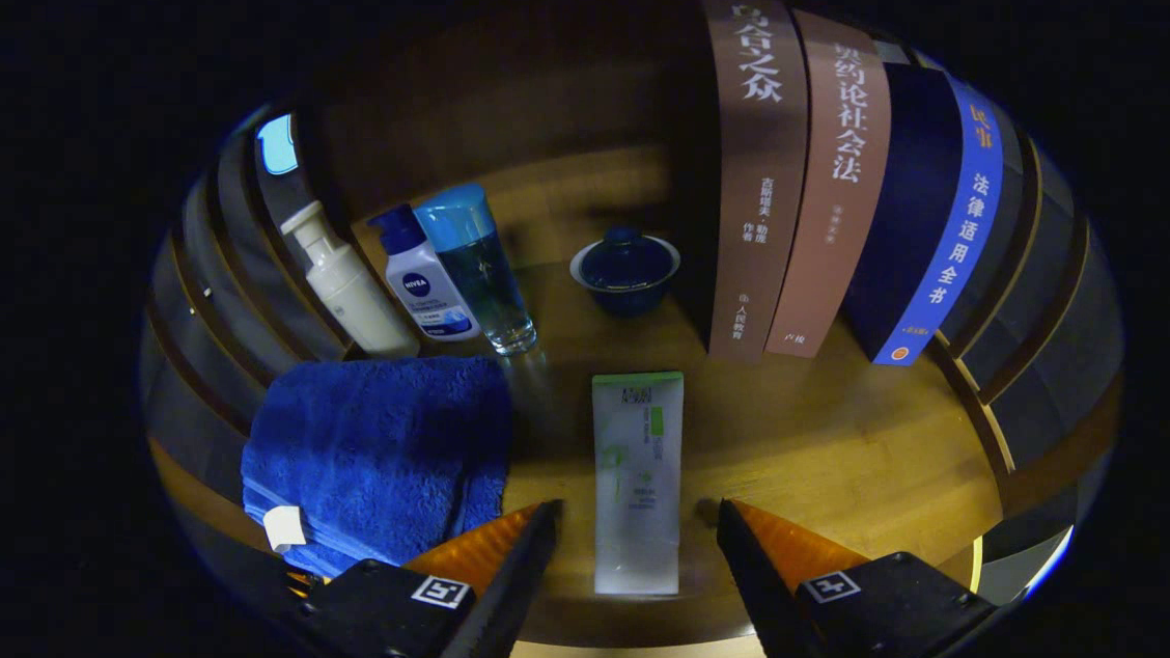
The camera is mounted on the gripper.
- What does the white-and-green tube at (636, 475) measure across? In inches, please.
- 1.7 in.
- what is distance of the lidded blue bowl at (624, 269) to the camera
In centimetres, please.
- 20.4 cm.
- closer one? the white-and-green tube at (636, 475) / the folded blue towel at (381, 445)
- The folded blue towel.
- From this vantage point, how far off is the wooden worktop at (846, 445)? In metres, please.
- 0.165 m.
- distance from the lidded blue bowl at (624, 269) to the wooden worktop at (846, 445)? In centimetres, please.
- 18.2 cm.
